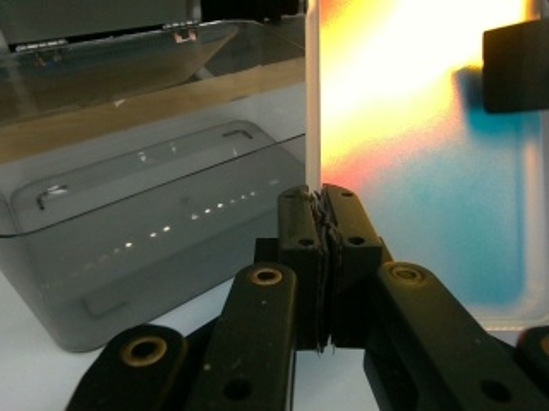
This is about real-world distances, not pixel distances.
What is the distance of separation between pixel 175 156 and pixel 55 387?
20.2 cm

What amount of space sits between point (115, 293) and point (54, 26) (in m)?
1.607

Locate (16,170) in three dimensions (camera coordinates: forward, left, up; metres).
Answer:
(0.304, 0.210, 0.029)

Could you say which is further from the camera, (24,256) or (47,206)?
(47,206)

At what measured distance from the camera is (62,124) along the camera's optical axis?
30.6cm

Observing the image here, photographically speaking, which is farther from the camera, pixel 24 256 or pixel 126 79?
pixel 126 79

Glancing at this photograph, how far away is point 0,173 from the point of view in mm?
290

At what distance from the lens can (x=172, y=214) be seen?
0.176m

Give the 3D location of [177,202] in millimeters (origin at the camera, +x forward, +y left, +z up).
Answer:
(173, 45, 1)

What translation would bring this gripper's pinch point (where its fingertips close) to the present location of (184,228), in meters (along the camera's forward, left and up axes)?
(0.074, 0.056, -0.004)

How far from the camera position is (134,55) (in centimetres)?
29.4

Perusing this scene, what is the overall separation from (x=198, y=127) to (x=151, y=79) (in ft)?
0.225

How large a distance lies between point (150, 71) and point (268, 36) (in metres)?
0.104

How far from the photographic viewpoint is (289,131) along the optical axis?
1.135 feet

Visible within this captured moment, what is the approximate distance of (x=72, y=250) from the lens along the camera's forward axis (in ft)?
0.503

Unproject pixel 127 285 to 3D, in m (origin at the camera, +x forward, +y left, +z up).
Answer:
(0.188, 0.074, -0.040)

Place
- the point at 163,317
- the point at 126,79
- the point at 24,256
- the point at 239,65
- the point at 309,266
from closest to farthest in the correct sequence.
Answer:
the point at 309,266 → the point at 24,256 → the point at 163,317 → the point at 126,79 → the point at 239,65

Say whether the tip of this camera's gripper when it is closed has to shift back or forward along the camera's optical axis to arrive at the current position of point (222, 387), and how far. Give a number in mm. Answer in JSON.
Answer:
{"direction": "back", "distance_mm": 67}

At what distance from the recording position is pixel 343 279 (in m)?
0.076

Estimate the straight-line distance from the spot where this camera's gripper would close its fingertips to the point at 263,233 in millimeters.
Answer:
125

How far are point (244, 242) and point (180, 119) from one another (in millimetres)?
199

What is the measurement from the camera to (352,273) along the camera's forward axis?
0.076 meters

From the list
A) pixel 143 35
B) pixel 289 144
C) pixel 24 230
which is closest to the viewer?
pixel 289 144

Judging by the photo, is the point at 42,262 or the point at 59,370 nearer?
the point at 42,262

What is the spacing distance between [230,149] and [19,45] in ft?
4.793

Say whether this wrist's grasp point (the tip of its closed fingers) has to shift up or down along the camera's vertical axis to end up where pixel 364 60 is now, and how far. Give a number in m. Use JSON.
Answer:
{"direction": "up", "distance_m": 0.050}

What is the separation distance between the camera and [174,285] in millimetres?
211
